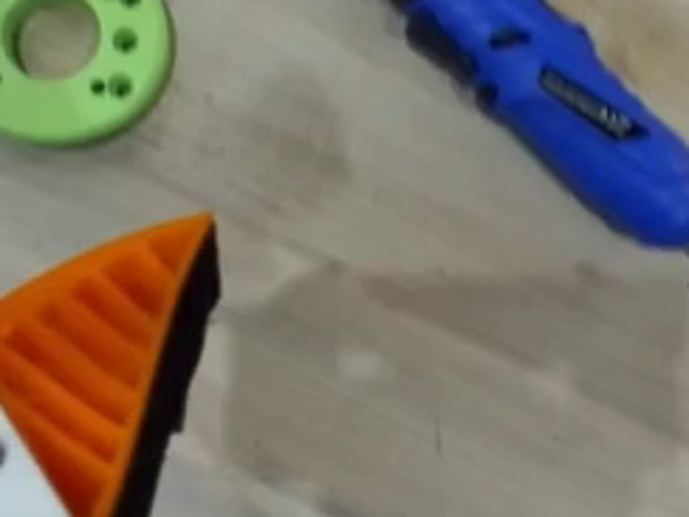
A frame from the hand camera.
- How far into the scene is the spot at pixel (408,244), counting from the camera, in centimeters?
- Somewhere near 44.4 centimeters.
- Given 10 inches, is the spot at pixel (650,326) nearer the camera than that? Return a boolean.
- False
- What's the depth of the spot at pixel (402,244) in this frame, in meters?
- Roughly 0.444 meters from the viewpoint.
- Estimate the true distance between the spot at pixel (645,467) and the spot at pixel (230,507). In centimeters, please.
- Around 17.7 centimeters, point to point.
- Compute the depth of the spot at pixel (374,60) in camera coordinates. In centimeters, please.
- 44.4 centimeters from the camera.
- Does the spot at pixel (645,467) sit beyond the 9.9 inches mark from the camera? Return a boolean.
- True
